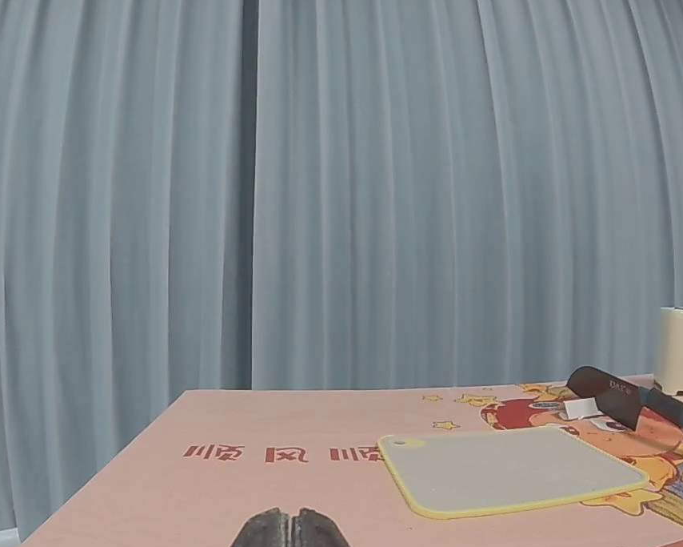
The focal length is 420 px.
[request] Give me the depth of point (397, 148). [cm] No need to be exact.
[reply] 134 cm
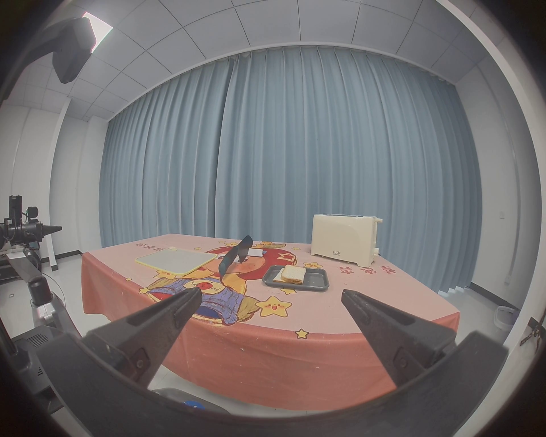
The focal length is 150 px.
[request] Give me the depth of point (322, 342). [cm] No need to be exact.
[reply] 17 cm
